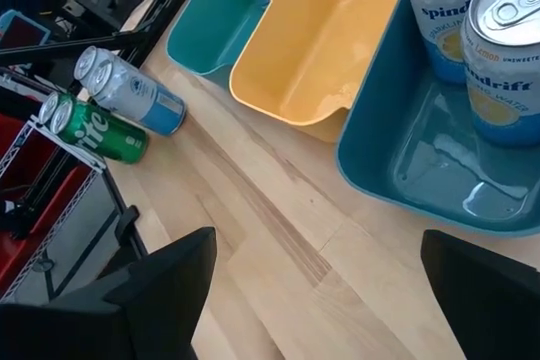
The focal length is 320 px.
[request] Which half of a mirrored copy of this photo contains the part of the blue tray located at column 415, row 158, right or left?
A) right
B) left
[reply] B
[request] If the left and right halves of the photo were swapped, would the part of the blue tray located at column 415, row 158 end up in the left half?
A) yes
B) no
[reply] A
